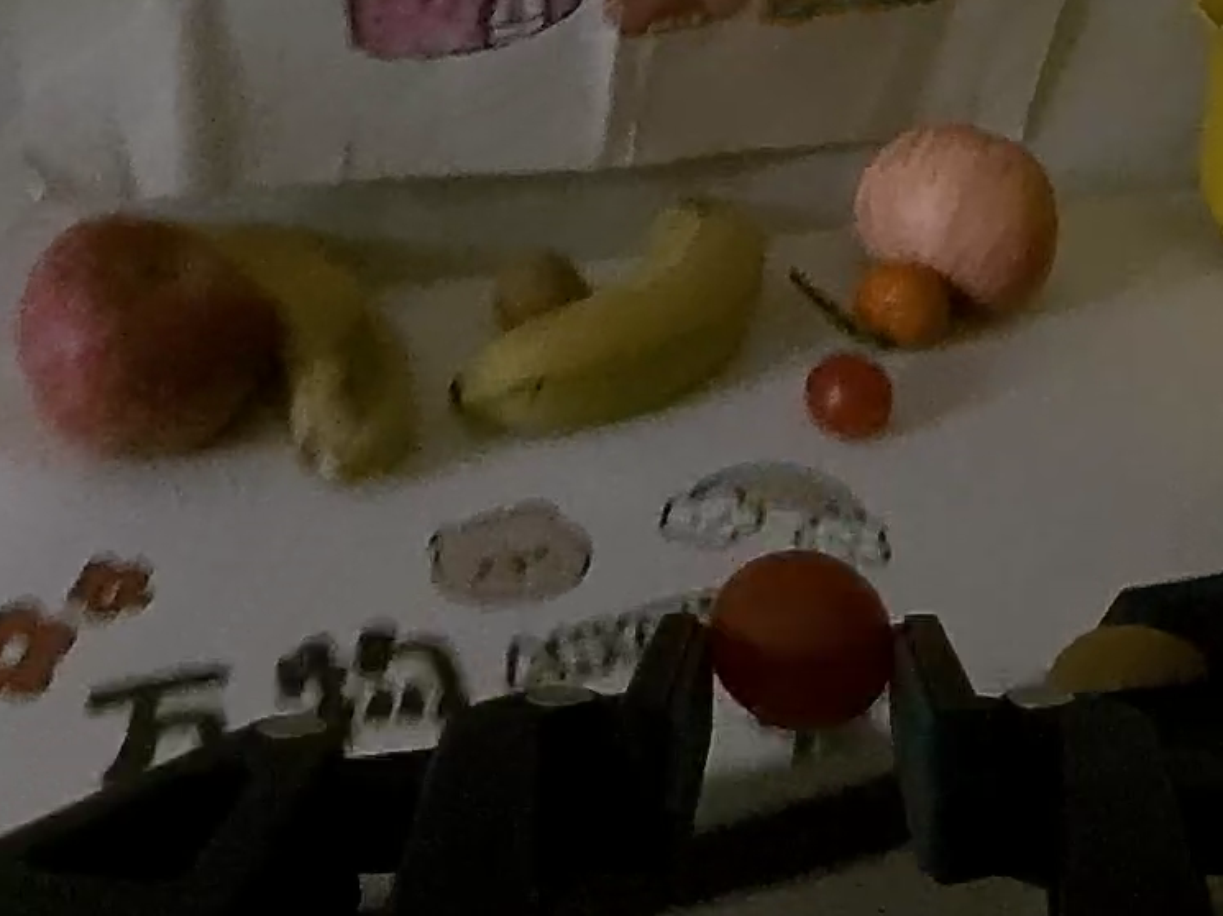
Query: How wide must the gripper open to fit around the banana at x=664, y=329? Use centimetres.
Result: 3.9
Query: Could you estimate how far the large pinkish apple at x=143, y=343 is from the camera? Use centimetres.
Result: 27.8
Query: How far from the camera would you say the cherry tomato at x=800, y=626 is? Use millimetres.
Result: 155
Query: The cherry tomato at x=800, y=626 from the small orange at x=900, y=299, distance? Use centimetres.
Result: 24.0
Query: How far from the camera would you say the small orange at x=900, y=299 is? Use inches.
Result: 15.3
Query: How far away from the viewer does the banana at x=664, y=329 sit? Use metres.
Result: 0.345
